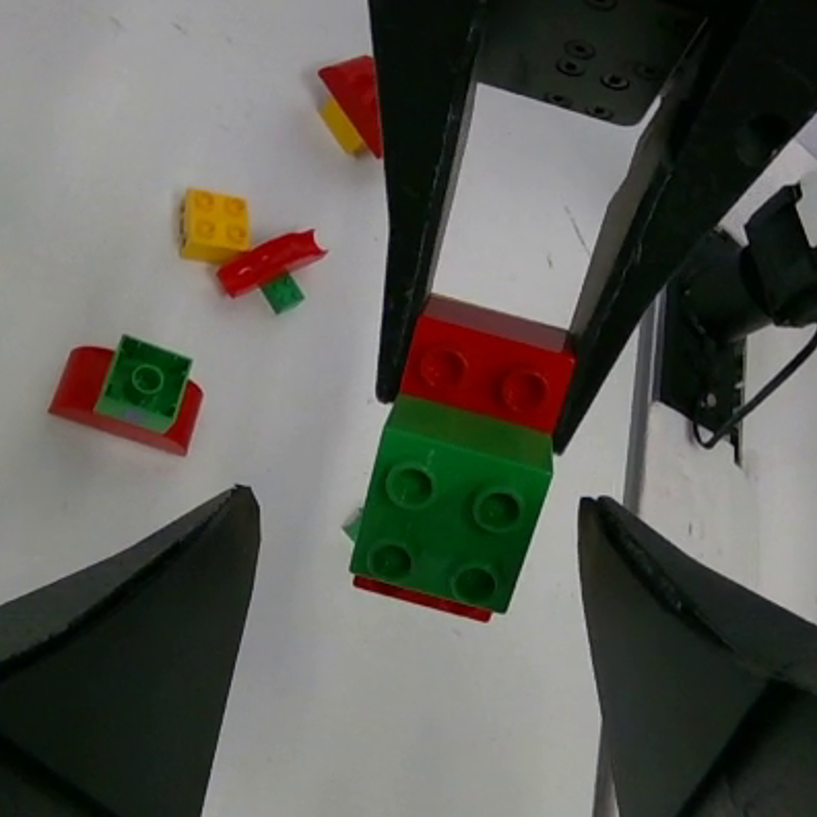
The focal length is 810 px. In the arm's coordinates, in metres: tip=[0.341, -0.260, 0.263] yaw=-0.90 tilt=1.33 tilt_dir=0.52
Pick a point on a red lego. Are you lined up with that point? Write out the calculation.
Red lego: pixel (483, 362)
Going straight down, the gripper lands at: (414, 509)
Error right in the image ≈ 0.008 m
Error up in the image ≈ 0.027 m
Image right, in the arm's axes = (cos(yaw), sin(yaw)) = (cos(-0.90), sin(-0.90)) = (0.622, -0.783)
Image up, in the arm's axes = (-sin(yaw), cos(yaw)) = (0.783, 0.622)
Move = error right × image right + error up × image up = 0.008 × (0.622, -0.783) + 0.027 × (0.783, 0.622) = (0.026, 0.011) m
New position = tip + move = (0.341, -0.260) + (0.026, 0.011) = (0.367, -0.249) m
Distance to move = √(0.026² + 0.011²) = 0.028 m
Lined up (within 0.02 m)? 0.028 ≥ 0.02, so no
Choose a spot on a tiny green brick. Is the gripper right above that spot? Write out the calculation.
Tiny green brick: pixel (145, 386)
Going straight down, the gripper lands at: (414, 509)
Error right in the image ≈ -0.017 m
Error up in the image ≈ 0.107 m
Image right, in the arm's axes = (cos(yaw), sin(yaw)) = (cos(-0.90), sin(-0.90)) = (0.622, -0.783)
Image up, in the arm's axes = (-sin(yaw), cos(yaw)) = (0.783, 0.622)
Move = error right × image right + error up × image up = -0.017 × (0.622, -0.783) + 0.107 × (0.783, 0.622) = (0.073, 0.080) m
New position = tip + move = (0.341, -0.260) + (0.073, 0.080) = (0.414, -0.180) m
Distance to move = √(0.073² + 0.080²) = 0.108 m
Lined up (within 0.02 m)? 0.108 ≥ 0.02, so no
